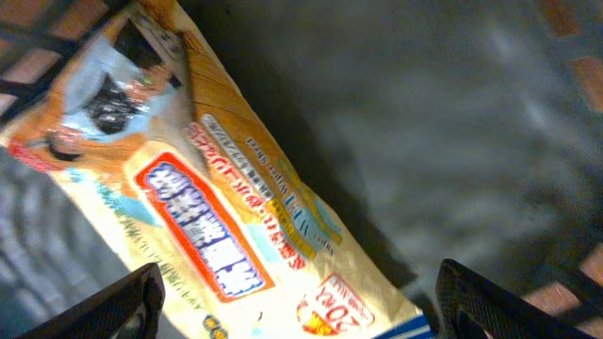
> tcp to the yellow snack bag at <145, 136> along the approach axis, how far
53 mm
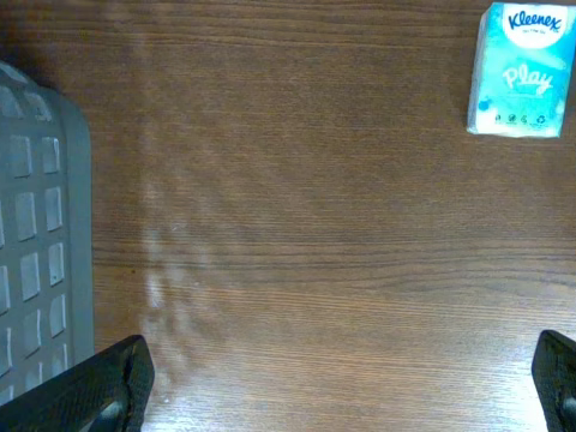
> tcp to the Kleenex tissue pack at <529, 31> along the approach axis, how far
181 mm
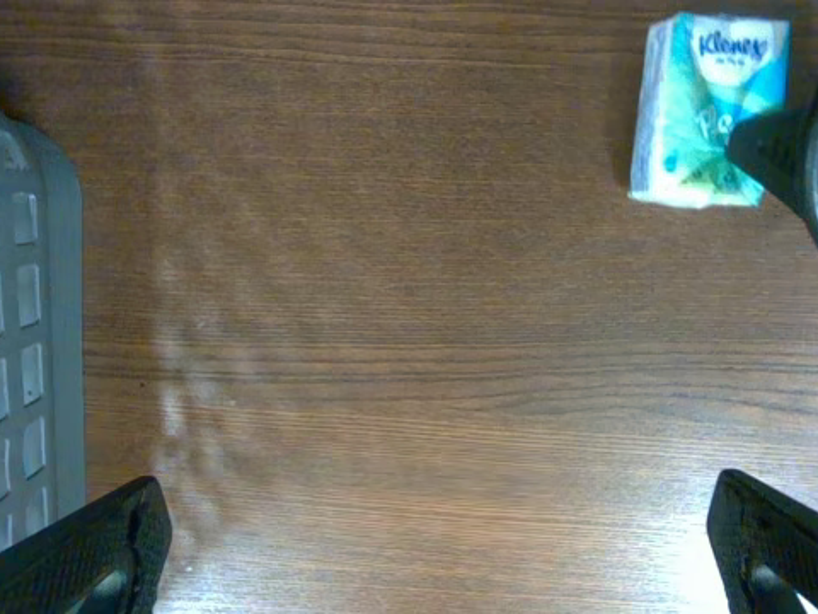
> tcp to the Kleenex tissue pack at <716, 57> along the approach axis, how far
178 mm
